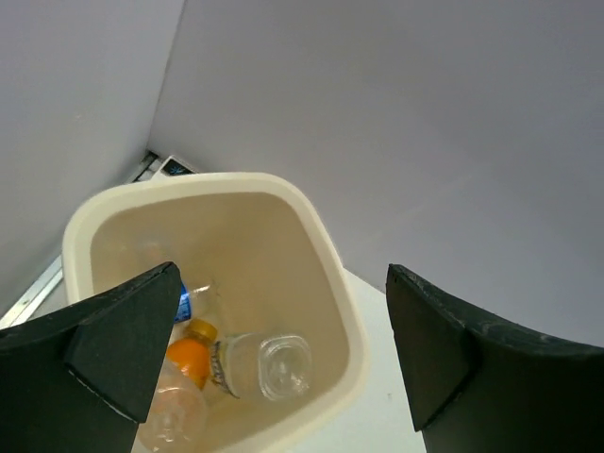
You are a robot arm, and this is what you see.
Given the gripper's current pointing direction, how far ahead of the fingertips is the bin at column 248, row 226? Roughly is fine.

147 millimeters.

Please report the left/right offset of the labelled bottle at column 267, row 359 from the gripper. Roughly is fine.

Left by 18 millimeters.

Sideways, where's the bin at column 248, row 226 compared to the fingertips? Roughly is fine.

Left by 40 millimeters.

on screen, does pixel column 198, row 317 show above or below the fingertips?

Below.

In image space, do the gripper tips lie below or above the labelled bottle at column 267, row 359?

Above.

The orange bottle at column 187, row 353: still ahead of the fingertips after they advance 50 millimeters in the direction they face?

Yes.

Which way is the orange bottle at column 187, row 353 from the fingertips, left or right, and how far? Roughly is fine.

Left by 116 millimeters.

